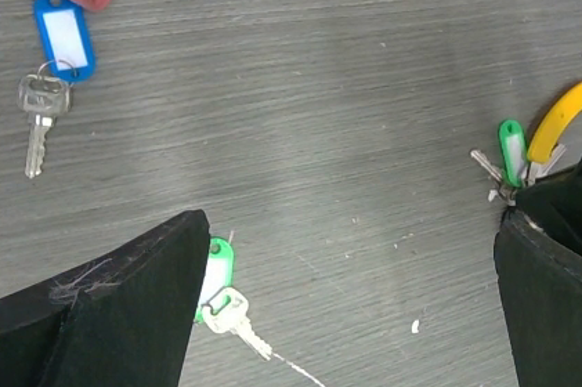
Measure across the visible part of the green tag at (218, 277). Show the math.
Real size ≈ 4.1 cm
Endpoints: (211, 311), (226, 239)
Size in the image = √((226 - 211)² + (311 - 239)²) = 74 px
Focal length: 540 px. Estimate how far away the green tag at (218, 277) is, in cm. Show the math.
Distance = focal length · real size / size in the image = 540 · 4.1 / 74 = 29.9 cm
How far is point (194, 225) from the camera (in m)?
0.135
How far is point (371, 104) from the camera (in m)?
0.346
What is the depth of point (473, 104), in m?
0.375
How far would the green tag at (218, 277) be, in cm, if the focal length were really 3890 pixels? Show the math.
Distance = focal length · real size / size in the image = 3890 · 4.1 / 74 = 215.5 cm
